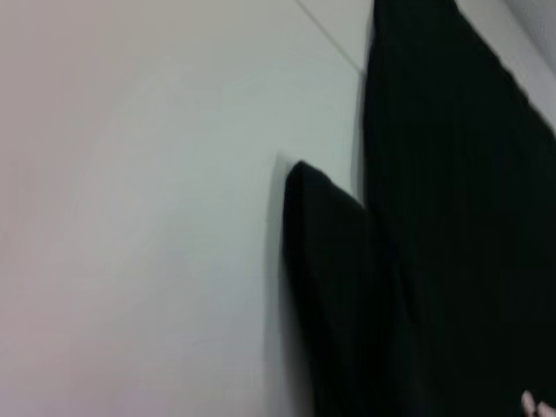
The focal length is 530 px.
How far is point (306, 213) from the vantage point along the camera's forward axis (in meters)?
0.24

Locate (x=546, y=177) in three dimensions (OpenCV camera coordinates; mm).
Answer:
(300, -38, 584)

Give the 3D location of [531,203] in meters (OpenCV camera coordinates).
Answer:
(0.247, -0.008, 0.510)

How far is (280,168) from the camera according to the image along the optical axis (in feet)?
0.84

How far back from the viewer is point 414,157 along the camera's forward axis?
1.184 feet

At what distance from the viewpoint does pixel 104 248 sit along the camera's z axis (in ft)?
0.56

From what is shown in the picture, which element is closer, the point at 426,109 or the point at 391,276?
the point at 391,276

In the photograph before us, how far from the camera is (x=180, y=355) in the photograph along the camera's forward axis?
17.4cm

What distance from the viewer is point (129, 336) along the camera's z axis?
16.4cm

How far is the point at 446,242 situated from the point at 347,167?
0.09 meters

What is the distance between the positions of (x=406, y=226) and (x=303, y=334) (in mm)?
120

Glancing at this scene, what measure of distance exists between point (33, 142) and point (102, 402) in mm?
82

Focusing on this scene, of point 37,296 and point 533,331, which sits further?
point 533,331

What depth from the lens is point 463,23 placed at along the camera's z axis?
0.57 meters

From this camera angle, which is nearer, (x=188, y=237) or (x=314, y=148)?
(x=188, y=237)

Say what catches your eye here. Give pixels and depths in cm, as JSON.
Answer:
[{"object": "sleeve", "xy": [335, 287], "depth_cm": 24.1}]

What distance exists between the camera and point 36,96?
17.3 cm

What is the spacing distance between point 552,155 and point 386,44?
0.35 meters
